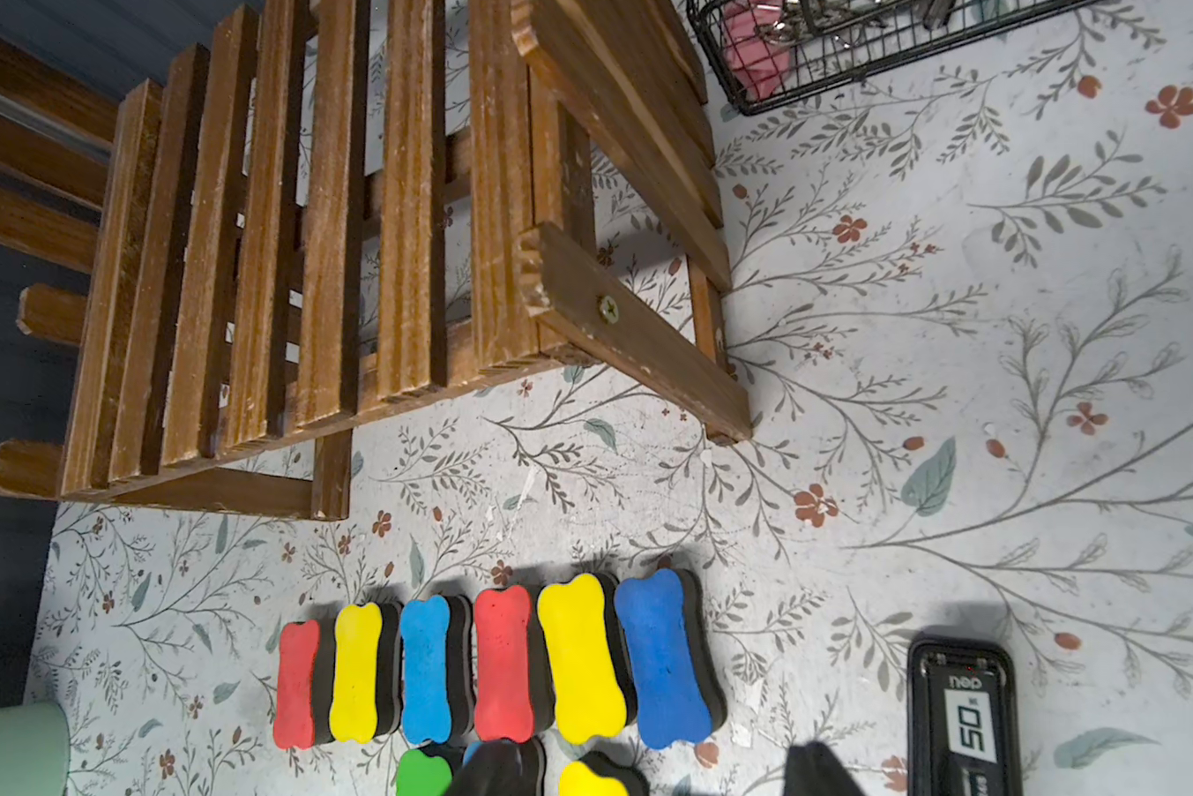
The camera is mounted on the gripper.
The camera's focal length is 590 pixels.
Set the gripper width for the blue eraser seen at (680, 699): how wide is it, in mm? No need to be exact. roughly 36 mm
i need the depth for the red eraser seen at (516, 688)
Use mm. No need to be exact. roughly 303 mm
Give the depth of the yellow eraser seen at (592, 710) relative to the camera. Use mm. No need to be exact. roughly 284 mm
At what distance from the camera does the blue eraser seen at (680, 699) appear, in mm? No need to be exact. roughly 265 mm
